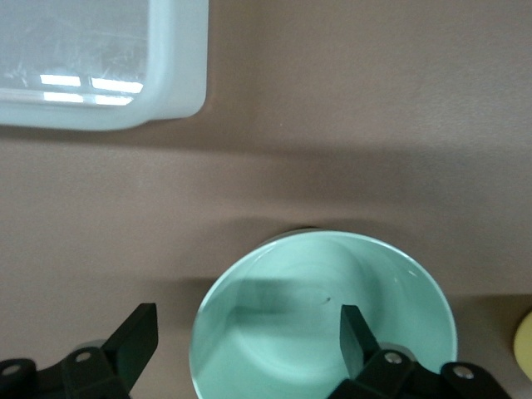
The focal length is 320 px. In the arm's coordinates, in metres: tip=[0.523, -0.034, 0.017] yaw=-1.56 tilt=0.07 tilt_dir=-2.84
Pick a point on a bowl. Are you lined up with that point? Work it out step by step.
Bowl: pixel (283, 325)
Where the gripper would land: (249, 313)
Offset right in the picture ~ 0.018 m
Offset up in the picture ~ -0.008 m
Picture right, in the arm's axes = (cos(yaw), sin(yaw)) = (cos(-1.56), sin(-1.56)) = (0.011, -1.000)
Picture up, in the arm's axes = (-sin(yaw), cos(yaw)) = (1.000, 0.011)
Move = offset right * picture right + offset up * picture up = 0.018 * (0.011, -1.000) + (-0.008) * (1.000, 0.011) = (-0.008, -0.018) m
Goal = tip + move = (0.523, -0.034) + (-0.008, -0.018) = (0.515, -0.052) m
Distance to move = sqrt((-0.008)**2 + (-0.018)**2) = 0.01970 m
Lined up (within 0.02 m)? 0.01970 < 0.02, so yes
